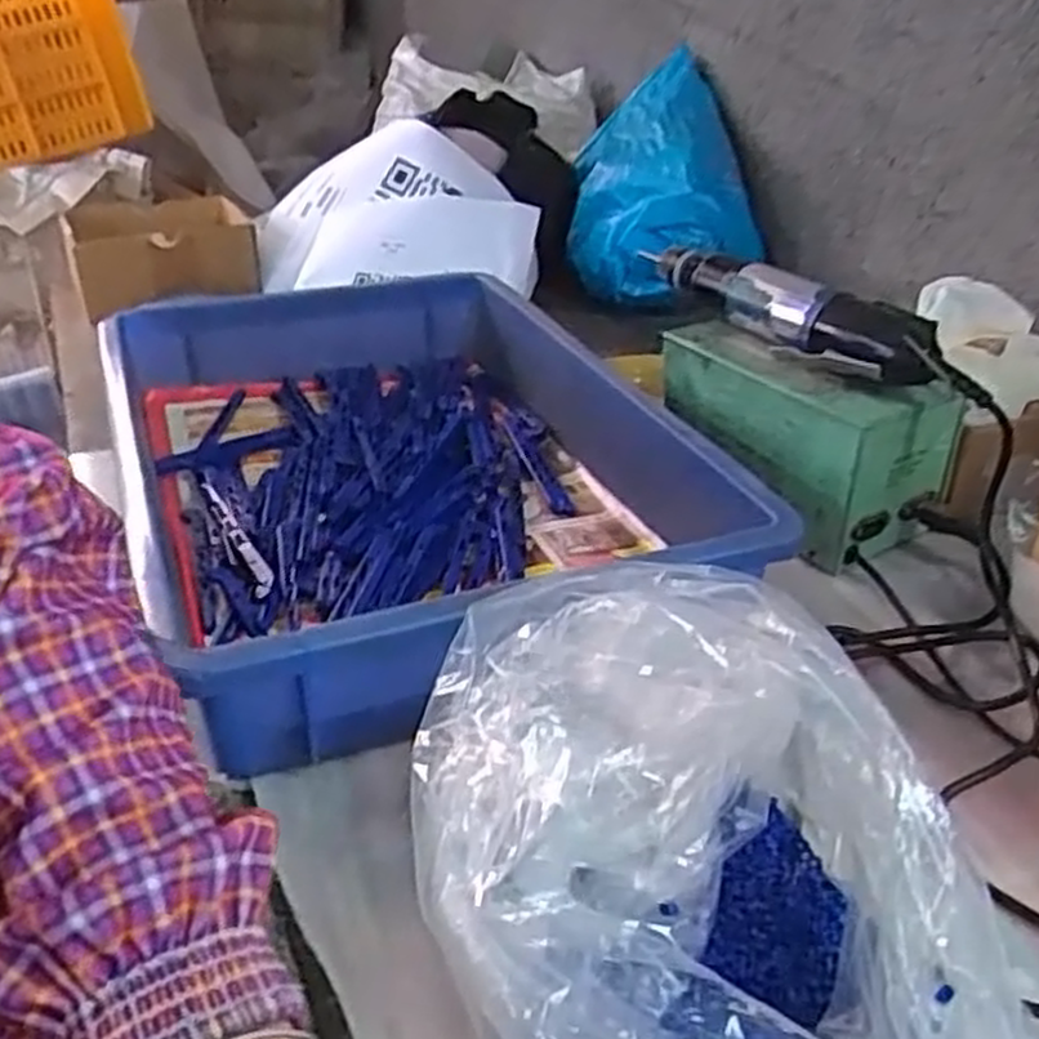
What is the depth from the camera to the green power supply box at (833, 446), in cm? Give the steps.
Opposite edges: (662, 379), (952, 462)
Actual size across the view ~ 18.4 cm
Size in the image = sqrt((952 - 662)**2 + (462 - 379)**2) = 302 px
Focal length ~ 1020 px
Distance = focal length * actual size / size in the image = 1020 * 18.4 / 302 = 62.1 cm
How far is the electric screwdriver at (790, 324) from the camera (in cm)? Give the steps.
Opposite edges: (641, 257), (939, 357)
Actual size across the view ~ 19.4 cm
Size in the image = sqrt((939 - 641)**2 + (357 - 257)**2) = 314 px
Distance = focal length * actual size / size in the image = 1020 * 19.4 / 314 = 63.0 cm
